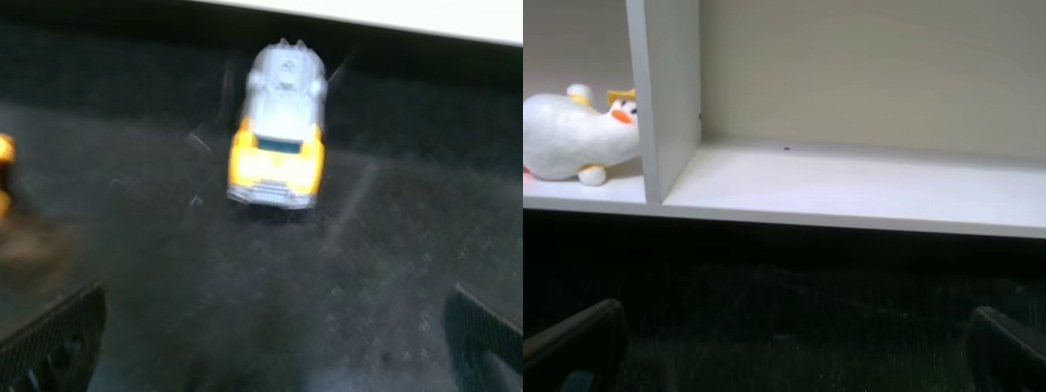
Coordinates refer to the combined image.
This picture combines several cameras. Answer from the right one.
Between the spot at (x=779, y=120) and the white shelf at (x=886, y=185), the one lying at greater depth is the spot at (x=779, y=120).
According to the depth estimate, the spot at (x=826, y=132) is forty-eight centimetres from the camera.
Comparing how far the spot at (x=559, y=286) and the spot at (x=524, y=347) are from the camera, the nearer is the spot at (x=524, y=347).
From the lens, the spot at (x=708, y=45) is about forty-three centimetres away.
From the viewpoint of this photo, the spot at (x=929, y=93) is forty-five centimetres away.
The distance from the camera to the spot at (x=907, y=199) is thirty-five centimetres.
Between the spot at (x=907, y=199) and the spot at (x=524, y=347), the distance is thirty-three centimetres.
